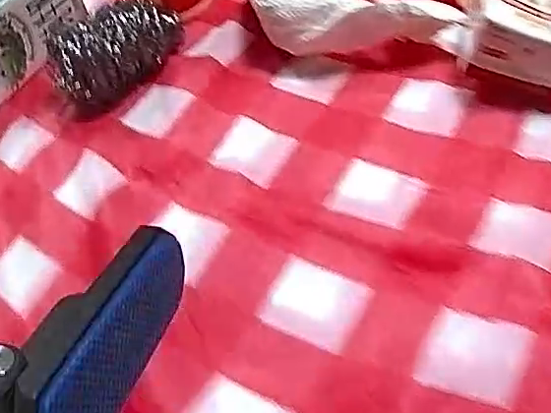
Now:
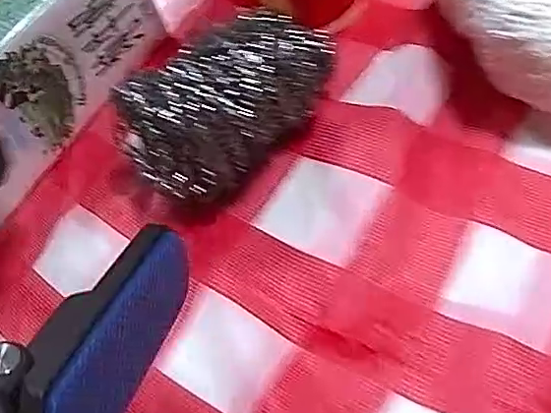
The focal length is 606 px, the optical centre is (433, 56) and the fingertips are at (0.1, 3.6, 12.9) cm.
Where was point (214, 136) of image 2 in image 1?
[101, 67]
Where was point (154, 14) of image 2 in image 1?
[81, 6]
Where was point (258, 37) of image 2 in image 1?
[129, 10]
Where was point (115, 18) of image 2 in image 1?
[55, 6]
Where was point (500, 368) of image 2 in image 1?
[235, 192]
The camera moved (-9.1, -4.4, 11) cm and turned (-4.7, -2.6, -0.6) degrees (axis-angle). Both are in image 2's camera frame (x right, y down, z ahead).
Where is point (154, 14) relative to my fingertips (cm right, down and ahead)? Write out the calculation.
Same point in image 1: (81, 6)
Lens distortion: too large to triangulate
Estimated depth ≈ 22.5 cm
Right of the camera ≈ -11.2 cm
Down from the camera ≈ -1.7 cm
Offset = (right, down, depth) - fingertips = (-11.2, -1.7, 22.5) - (0.1, 3.6, 12.9) = (-11.3, -5.3, 9.6) cm
Is that point where the fingertips would close? no
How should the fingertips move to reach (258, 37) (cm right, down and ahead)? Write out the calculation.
Same point in image 1: (129, 10)
Lens distortion: too large to triangulate
Estimated depth ≈ 18.5 cm
Right of the camera ≈ -5.5 cm
Down from the camera ≈ -0.6 cm
Offset = (right, down, depth) - fingertips = (-5.5, -0.6, 18.5) - (0.1, 3.6, 12.9) = (-5.6, -4.2, 5.6) cm
Is that point where the fingertips would close? no
